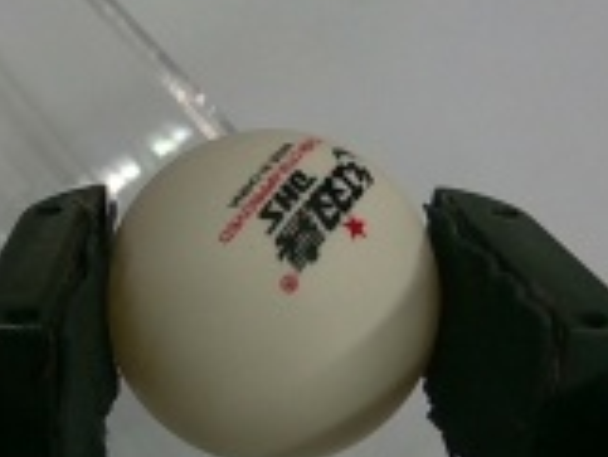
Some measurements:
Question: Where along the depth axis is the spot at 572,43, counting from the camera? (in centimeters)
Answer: I'd estimate 27.5 centimeters.

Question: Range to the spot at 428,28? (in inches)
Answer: 10.4 inches.

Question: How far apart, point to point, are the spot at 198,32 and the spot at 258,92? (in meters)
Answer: Around 0.027 meters, point to point.

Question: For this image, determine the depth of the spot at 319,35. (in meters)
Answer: It's about 0.254 meters away.

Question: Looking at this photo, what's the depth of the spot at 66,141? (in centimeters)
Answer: Maybe 22.2 centimeters.

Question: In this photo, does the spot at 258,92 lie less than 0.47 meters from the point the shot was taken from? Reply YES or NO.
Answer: YES

